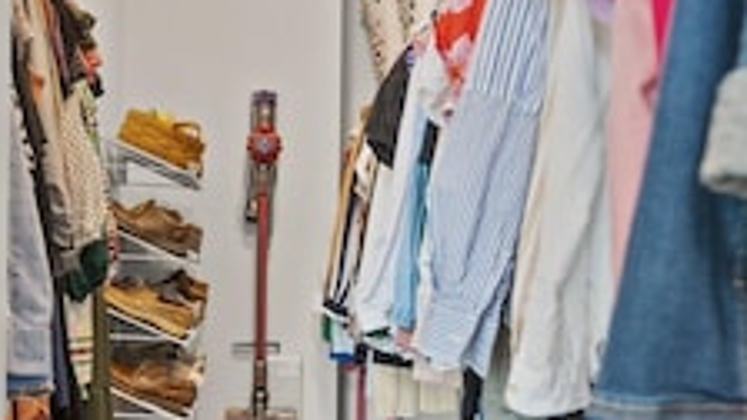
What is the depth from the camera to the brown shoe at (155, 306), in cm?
277.5
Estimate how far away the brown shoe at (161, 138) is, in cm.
289.1
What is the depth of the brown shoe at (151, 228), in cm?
290.2
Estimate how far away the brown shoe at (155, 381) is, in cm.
278.3
